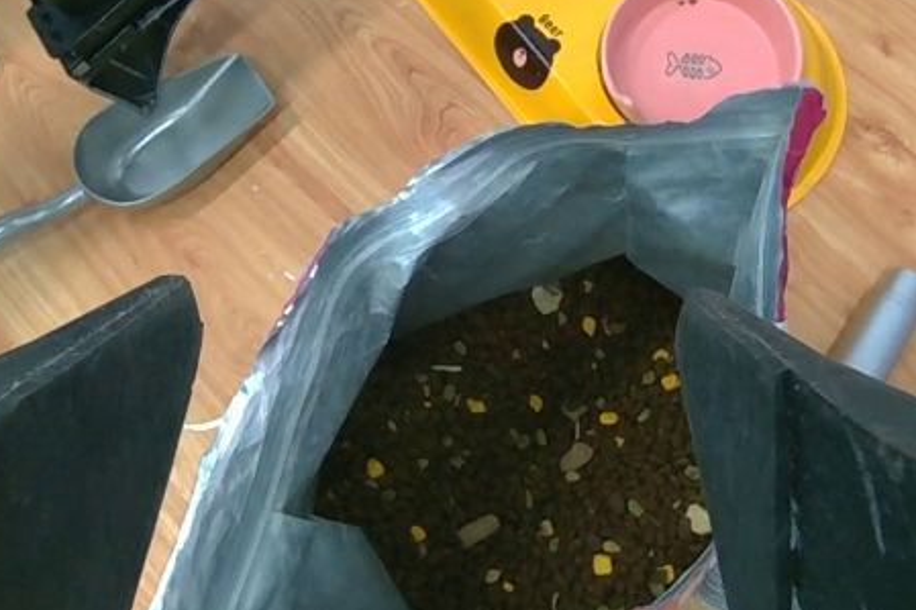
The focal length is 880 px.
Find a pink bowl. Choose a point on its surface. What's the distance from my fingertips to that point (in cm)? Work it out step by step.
Where the fingertips would meet: at (433, 301), depth ≈ 14.9 cm
Pink bowl: at (702, 35), depth ≈ 59.3 cm
Forward = object depth − fingertip depth = 59.3 − 14.9 = 44.4 cm
Right of the fingertips ≈ 16.5 cm
Down from the fingertips ≈ -12.6 cm
Distance = √(forward² + right² + down²) = √(44.4² + 16.5² + (-12.6)²) = 49.0 cm
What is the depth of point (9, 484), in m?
0.088
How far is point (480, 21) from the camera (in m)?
0.614
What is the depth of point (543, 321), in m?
0.458
